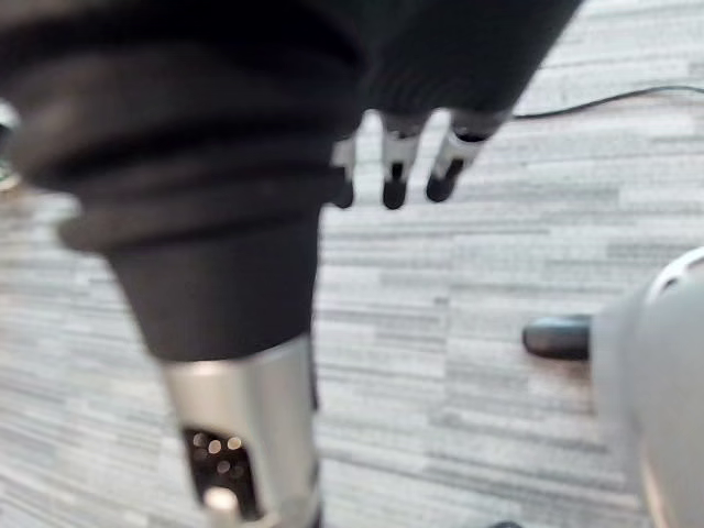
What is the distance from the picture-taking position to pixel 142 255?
0.04 metres

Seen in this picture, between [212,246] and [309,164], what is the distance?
0.058 ft

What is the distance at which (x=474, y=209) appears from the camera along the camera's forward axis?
55.4cm

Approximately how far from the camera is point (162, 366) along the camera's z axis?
2.40 inches

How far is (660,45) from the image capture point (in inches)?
20.12

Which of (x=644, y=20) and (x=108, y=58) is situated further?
(x=644, y=20)

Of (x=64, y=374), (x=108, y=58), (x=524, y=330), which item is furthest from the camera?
(x=64, y=374)

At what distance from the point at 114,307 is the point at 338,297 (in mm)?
604

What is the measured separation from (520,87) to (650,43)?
720 mm

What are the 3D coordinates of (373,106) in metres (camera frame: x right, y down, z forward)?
(0.007, -0.037, 0.072)

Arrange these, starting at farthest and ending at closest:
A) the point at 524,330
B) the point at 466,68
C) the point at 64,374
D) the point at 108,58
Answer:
the point at 64,374, the point at 524,330, the point at 466,68, the point at 108,58

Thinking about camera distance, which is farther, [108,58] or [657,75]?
[657,75]

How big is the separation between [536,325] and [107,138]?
0.55 meters

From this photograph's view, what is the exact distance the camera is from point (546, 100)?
0.55 m

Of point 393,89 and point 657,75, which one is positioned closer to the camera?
point 393,89

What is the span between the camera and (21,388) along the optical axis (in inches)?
34.74

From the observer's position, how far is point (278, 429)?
6.8 cm

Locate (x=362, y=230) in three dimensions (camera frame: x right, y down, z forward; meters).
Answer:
(0.036, -0.086, 0.614)

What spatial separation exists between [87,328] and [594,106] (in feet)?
3.84

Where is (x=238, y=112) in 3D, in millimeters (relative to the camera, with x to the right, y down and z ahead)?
(-12, -19, 39)

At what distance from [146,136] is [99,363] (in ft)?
3.20

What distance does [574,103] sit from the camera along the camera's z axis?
536 millimetres

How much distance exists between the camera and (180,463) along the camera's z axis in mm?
658
